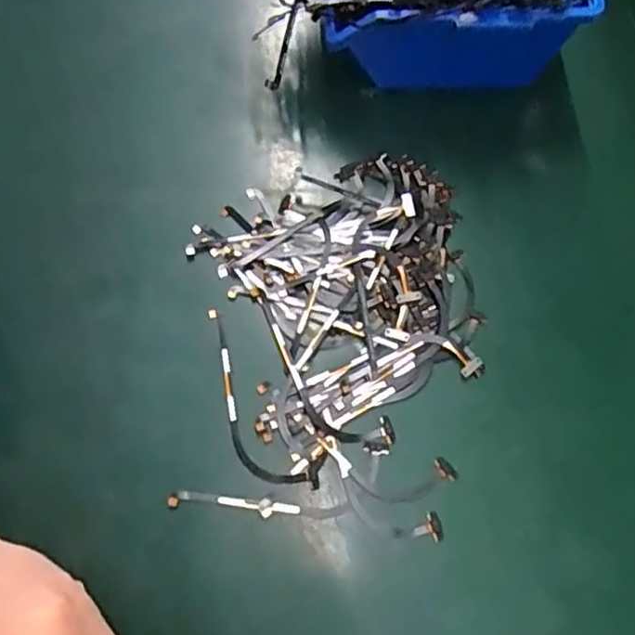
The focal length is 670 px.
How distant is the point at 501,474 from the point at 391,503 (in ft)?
0.16

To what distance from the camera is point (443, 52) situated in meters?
0.32

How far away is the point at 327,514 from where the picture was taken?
10.69 inches

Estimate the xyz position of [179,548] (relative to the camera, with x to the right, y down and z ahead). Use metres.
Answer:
(-0.054, 0.090, 0.267)

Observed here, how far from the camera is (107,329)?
0.30 meters

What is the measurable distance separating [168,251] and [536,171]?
19.0 centimetres

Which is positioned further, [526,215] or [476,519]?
[526,215]

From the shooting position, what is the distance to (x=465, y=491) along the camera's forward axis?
10.78 inches

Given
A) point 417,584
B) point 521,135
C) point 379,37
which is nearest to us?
point 417,584

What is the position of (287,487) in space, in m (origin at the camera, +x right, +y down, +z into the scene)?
(-0.012, 0.069, 0.274)

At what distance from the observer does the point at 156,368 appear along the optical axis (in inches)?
11.57

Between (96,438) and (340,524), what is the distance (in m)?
0.11

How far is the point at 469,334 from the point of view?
0.981 feet

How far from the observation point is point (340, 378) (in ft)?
0.95

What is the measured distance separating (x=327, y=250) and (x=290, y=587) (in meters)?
0.14

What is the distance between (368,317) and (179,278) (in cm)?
8.9

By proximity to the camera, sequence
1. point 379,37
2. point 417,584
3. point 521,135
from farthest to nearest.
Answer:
point 521,135
point 379,37
point 417,584

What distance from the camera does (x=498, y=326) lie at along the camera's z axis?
304mm

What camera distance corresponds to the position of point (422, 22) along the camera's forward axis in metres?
0.29

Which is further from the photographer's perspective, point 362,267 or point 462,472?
point 362,267

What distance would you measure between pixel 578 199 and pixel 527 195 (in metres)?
0.03

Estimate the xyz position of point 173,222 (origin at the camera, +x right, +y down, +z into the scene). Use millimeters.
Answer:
(-69, -46, 321)

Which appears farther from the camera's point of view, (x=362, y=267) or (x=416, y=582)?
(x=362, y=267)
